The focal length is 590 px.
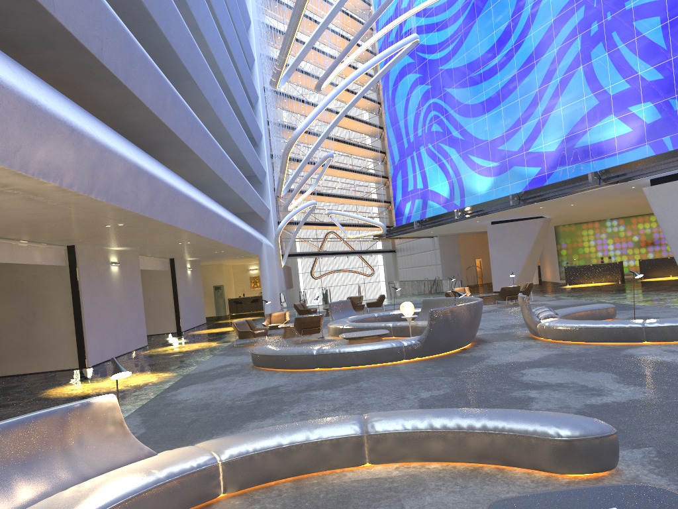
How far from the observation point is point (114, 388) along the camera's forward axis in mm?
12160

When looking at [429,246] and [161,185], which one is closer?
[161,185]

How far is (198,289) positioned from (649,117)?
22256 mm

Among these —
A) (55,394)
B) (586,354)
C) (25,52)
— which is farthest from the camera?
(55,394)

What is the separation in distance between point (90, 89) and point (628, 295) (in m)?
19.8

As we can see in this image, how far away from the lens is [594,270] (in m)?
33.0

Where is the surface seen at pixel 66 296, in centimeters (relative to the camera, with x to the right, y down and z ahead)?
(-757, 61, 1630)

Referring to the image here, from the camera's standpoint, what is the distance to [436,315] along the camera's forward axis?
11.7 meters

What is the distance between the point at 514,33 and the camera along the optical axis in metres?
27.8

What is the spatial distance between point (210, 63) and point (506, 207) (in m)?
14.9

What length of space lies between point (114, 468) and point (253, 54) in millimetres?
38753

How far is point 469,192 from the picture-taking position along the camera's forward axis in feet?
108

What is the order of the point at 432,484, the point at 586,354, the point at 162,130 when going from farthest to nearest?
the point at 162,130 > the point at 586,354 > the point at 432,484

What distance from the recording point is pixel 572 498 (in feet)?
11.3

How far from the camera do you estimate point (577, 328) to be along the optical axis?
11660 mm

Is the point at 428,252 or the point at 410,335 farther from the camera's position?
the point at 428,252

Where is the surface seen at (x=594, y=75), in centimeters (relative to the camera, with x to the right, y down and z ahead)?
(1016, -793, 2337)

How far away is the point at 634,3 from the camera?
2125 cm

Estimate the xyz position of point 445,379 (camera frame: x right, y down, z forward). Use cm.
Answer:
(171, 169, 946)

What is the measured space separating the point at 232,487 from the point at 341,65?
20.9m

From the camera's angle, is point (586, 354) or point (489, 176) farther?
point (489, 176)

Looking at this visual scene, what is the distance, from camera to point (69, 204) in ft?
31.8

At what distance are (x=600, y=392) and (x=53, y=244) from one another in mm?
13867
